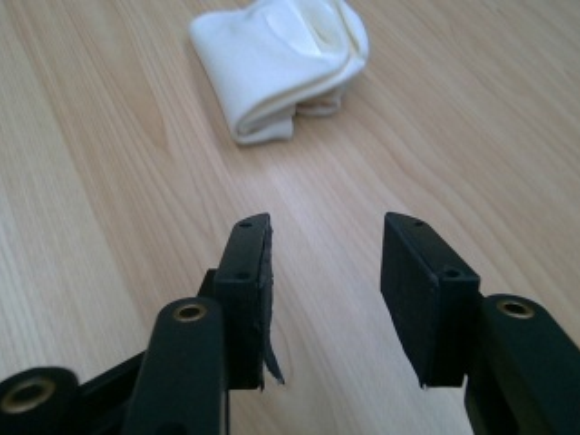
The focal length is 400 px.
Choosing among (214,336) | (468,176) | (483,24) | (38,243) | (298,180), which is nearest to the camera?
(214,336)

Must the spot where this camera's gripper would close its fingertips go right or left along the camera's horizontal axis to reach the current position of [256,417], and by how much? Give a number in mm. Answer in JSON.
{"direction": "left", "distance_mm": 22}

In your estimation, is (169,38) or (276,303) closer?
(276,303)

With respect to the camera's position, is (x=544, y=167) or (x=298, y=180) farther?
(x=544, y=167)

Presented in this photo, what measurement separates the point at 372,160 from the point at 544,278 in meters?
0.104

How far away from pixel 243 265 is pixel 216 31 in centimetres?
17.1

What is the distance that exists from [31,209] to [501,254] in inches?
8.42

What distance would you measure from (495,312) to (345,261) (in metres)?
0.111

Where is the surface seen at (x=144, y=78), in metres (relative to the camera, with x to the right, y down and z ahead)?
(-0.076, -0.073, 0.206)

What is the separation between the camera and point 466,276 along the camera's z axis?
0.069m

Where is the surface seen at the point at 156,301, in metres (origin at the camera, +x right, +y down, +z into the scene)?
(-0.051, 0.032, 0.151)

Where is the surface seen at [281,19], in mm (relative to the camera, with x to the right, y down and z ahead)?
(-4, -104, 205)

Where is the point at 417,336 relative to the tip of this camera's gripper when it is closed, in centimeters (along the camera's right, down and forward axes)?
(1.5, 1.7, -3.6)

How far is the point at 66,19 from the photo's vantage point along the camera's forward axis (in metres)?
0.216

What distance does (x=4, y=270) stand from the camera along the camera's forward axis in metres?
0.146

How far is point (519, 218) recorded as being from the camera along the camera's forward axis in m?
0.210

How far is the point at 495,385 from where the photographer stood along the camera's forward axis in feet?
0.207

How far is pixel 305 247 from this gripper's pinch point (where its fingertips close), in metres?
0.063

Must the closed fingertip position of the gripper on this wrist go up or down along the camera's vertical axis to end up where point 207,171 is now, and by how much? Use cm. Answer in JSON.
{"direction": "up", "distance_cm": 2.8}

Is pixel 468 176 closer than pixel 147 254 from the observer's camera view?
No

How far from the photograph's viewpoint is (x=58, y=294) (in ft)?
0.477

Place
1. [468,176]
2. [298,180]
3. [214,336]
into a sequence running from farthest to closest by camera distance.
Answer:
[468,176], [298,180], [214,336]

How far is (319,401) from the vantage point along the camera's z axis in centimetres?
14.5

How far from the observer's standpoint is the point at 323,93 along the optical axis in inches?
7.95

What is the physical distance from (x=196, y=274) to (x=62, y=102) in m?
0.110

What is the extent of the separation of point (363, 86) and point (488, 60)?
112 mm

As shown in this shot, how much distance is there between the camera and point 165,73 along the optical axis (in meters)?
0.211
